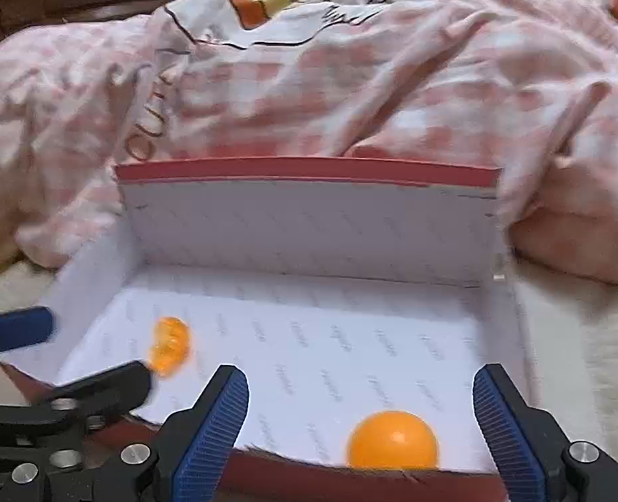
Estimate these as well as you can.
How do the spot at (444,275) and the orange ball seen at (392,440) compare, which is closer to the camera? orange ball seen at (392,440)
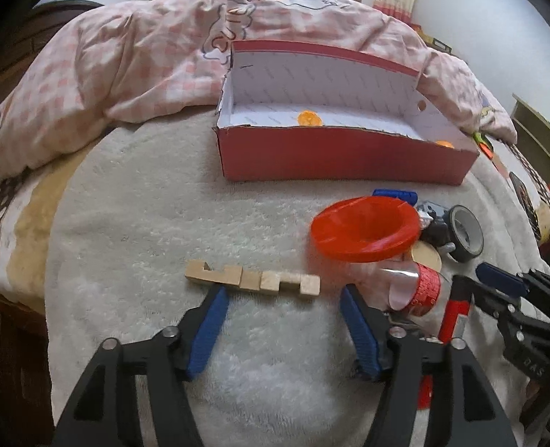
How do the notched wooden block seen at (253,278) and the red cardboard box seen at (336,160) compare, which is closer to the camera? notched wooden block
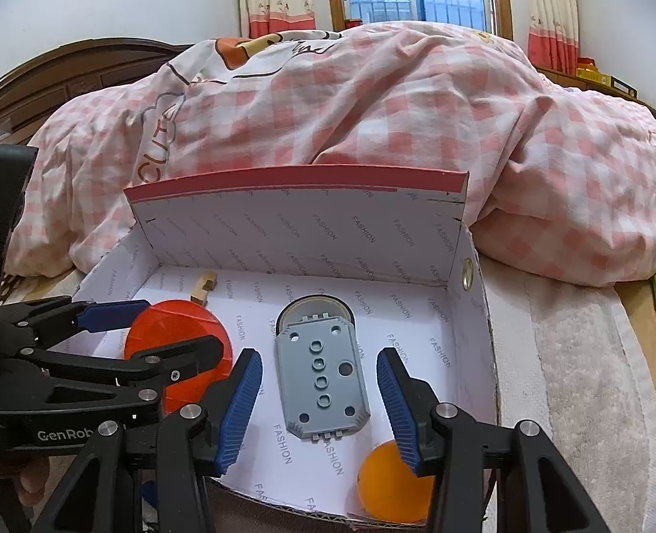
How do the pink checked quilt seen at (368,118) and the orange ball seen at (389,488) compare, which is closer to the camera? orange ball
